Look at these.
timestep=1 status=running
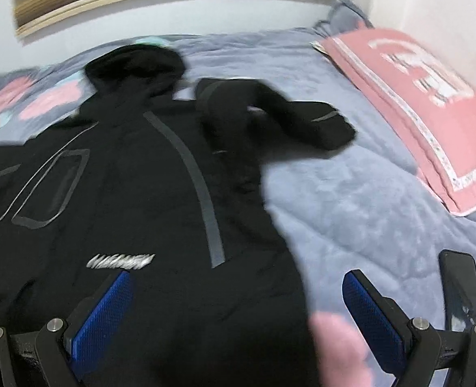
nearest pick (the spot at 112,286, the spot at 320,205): the spot at 112,286
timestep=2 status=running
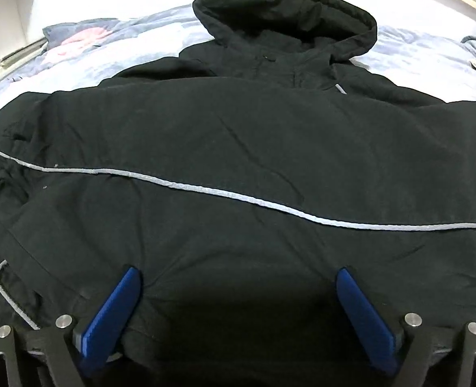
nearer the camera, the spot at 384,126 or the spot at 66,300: the spot at 66,300
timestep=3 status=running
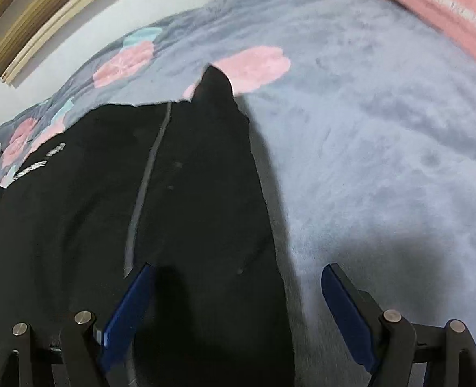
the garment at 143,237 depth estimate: 12.6 cm
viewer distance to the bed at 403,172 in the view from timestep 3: 16.6 cm
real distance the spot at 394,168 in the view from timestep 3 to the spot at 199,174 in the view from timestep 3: 15.0 cm
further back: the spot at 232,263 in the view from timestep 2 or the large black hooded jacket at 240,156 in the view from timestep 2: the large black hooded jacket at 240,156 in the view from timestep 2
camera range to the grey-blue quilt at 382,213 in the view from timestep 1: 31.8 cm
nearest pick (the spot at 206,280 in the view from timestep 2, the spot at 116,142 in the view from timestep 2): the spot at 206,280 in the view from timestep 2
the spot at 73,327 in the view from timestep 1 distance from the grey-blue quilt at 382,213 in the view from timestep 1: 36.9 cm
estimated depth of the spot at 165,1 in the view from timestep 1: 72.0 cm
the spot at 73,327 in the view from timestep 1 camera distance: 6.2 cm
